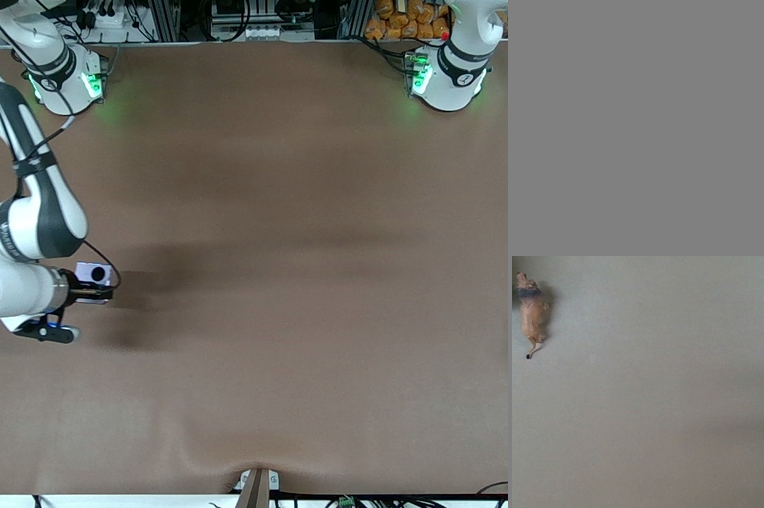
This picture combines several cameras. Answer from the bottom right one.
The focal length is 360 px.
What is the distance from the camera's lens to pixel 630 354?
60.3 centimetres

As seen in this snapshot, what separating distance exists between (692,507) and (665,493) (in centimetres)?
5.8

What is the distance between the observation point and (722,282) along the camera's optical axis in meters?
0.583

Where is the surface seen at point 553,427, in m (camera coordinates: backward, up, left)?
(-0.624, -0.081, 0.147)

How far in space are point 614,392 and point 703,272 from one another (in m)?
0.246

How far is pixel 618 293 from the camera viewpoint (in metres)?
0.593

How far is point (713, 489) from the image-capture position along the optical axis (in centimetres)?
62.2

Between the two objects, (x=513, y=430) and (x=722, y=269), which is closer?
(x=722, y=269)

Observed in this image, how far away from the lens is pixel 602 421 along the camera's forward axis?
618 millimetres

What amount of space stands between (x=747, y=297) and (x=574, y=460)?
404mm

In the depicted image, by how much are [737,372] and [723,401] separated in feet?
0.177

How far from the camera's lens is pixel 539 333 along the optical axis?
1.915 feet

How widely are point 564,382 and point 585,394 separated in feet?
0.132

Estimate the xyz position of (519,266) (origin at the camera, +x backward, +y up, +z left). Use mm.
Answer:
(-596, 185, 189)

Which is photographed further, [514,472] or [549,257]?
[514,472]

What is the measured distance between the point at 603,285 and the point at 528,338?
0.483 ft

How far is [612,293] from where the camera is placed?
1.949 ft

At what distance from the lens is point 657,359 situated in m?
0.602

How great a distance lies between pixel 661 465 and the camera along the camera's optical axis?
0.622 metres

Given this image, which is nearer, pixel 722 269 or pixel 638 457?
pixel 722 269

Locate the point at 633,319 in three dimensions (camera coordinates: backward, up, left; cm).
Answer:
(-59.7, 10.1, 0.7)
